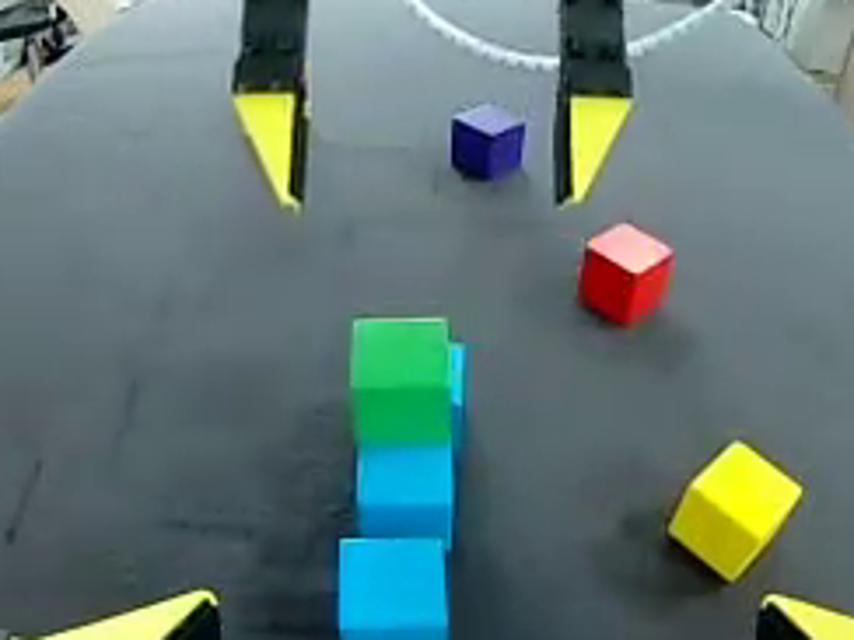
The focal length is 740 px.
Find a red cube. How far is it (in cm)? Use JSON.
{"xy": [628, 267], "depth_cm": 31.8}
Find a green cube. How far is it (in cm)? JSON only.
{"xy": [400, 358], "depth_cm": 22.7}
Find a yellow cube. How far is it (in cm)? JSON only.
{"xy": [726, 515], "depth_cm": 22.6}
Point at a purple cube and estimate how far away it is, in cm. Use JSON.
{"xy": [488, 131], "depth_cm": 40.3}
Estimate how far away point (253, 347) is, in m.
0.309
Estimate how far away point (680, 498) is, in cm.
26.5
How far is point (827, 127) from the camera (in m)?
0.535
